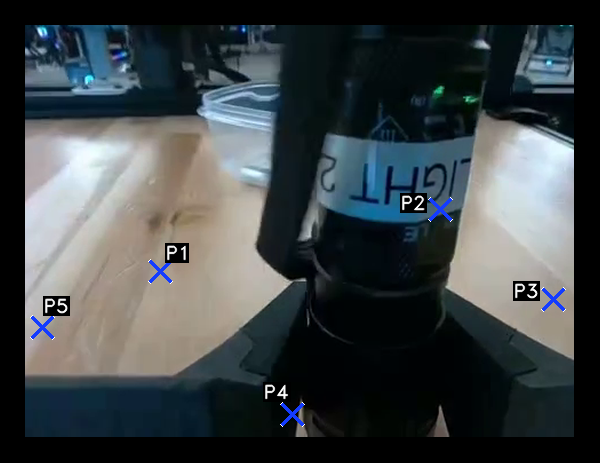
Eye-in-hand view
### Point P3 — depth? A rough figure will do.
16 cm, roughly.

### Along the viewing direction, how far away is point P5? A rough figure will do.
Depth: 14 cm.

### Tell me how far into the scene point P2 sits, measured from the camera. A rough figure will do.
Roughly 6 cm from the viewpoint.

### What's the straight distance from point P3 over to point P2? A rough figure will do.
That's roughly 13 cm.

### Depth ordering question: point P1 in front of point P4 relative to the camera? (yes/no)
no

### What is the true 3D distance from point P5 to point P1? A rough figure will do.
Estimated: 5 cm.

